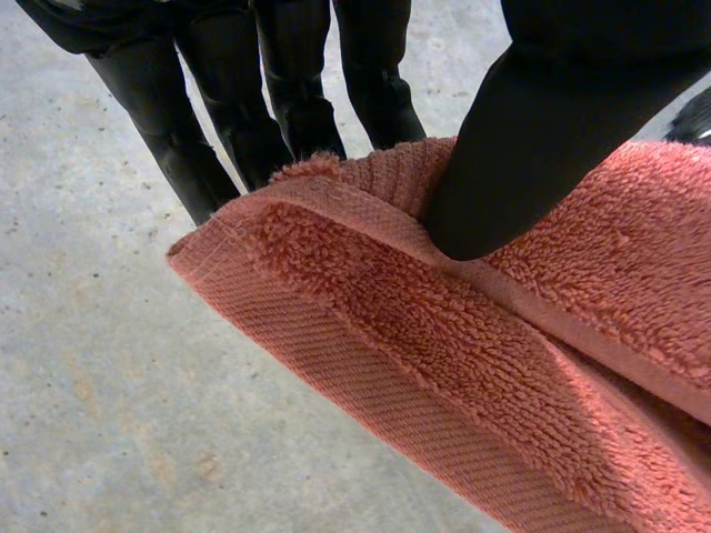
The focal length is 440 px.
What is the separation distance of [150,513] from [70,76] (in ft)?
2.21

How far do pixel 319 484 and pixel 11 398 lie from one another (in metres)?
0.43

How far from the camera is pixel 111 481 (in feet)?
1.89

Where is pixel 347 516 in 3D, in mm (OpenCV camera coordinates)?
(-14, 361, 632)

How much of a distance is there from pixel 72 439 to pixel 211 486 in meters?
0.19

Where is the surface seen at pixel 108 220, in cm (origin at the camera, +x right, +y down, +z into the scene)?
(-37.6, -7.6, 65.7)

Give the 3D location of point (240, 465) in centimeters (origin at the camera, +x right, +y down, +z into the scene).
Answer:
(-16.5, 27.8, 61.6)

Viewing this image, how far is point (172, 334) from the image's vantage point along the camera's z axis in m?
0.64

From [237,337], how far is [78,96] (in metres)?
0.46

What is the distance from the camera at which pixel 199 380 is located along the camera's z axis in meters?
0.63

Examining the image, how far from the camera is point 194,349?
642 mm

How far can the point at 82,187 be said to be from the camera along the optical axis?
659 mm

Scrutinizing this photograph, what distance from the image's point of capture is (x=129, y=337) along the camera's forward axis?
0.62m

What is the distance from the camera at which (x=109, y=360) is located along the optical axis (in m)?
0.61

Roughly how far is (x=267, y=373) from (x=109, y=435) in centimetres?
22.4

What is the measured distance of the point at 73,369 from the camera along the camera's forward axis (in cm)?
59.7

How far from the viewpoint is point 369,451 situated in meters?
0.67

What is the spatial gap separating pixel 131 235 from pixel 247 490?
1.349 feet
